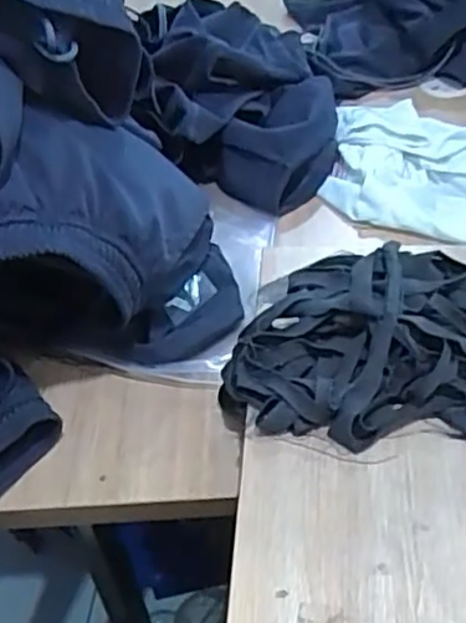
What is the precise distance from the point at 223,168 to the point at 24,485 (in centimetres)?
40.3

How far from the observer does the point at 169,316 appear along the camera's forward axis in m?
0.633

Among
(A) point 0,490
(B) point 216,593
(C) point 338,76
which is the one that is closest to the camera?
(A) point 0,490

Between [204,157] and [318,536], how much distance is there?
462mm

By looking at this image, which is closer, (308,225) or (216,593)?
(308,225)

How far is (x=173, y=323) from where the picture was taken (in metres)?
0.629

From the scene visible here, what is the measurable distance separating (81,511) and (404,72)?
2.305 feet

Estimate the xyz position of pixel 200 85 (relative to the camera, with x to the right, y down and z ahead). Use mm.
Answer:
(-37, -260, 836)

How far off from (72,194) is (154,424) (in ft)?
0.615

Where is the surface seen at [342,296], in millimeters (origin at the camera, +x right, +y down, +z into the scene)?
(79, -11, 526)

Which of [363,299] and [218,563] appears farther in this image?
[218,563]

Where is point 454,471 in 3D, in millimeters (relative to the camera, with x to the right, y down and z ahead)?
(144, 104, 479)

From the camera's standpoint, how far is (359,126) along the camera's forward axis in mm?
802

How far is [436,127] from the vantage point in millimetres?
805

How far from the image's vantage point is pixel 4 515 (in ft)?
1.754

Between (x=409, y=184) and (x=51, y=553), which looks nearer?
(x=409, y=184)

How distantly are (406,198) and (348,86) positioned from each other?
0.276 m

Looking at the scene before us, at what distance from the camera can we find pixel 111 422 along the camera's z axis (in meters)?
0.582

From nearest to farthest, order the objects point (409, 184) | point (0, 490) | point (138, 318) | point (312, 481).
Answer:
1. point (312, 481)
2. point (0, 490)
3. point (138, 318)
4. point (409, 184)

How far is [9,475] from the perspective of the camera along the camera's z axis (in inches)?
21.13

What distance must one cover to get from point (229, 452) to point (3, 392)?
17.8 centimetres

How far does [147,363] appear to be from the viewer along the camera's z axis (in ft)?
1.993

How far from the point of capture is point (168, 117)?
2.610 ft
